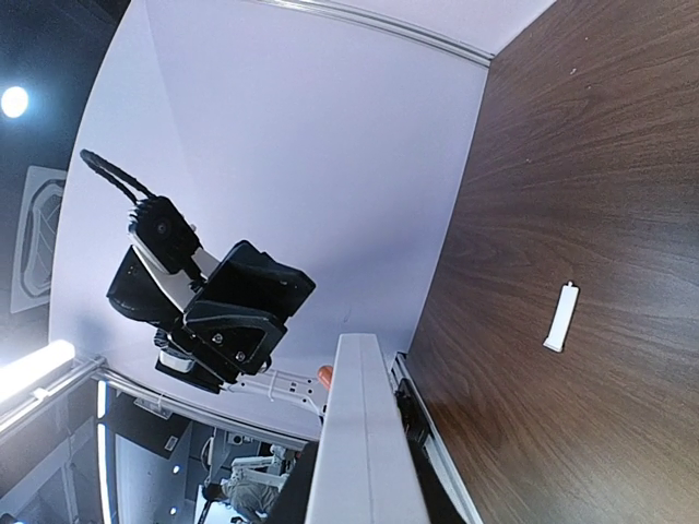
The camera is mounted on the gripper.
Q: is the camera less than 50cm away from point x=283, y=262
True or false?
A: False
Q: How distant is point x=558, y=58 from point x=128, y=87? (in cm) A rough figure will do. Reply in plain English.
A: They're about 91cm apart.
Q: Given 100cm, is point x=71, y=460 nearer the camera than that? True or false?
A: False
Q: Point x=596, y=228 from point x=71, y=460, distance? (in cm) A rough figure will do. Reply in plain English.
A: approx 444cm
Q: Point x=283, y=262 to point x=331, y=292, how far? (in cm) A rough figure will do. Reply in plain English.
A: 12cm or so.
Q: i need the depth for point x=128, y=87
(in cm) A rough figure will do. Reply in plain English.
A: It's 72cm away.
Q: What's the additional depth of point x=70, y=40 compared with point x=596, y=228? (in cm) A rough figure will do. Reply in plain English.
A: Close to 122cm.
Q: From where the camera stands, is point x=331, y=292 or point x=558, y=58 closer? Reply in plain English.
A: Point x=558, y=58 is closest.
